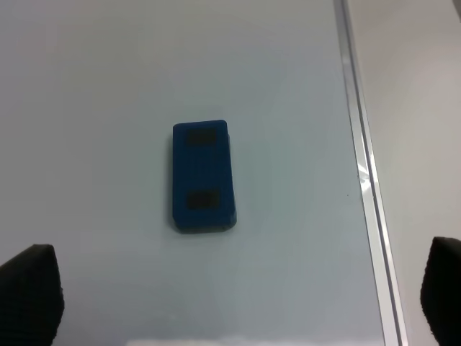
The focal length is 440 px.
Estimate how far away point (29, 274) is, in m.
0.10
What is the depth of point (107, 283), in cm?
36.8
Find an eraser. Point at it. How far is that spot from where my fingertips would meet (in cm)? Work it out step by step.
Where the fingertips would meet: pixel (241, 282), depth: about 12.0 cm
Eraser: pixel (203, 174), depth: about 39.9 cm
Forward = object depth - fingertip depth = 39.9 - 12.0 = 27.9 cm
Right of the fingertips: about -2.9 cm
Down from the fingertips: about -2.9 cm
Straight-line distance = sqrt(forward^2 + right^2 + down^2) = sqrt(27.9^2 + (-2.9)^2 + (-2.9)^2) = 28.2 cm
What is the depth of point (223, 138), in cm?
42.3
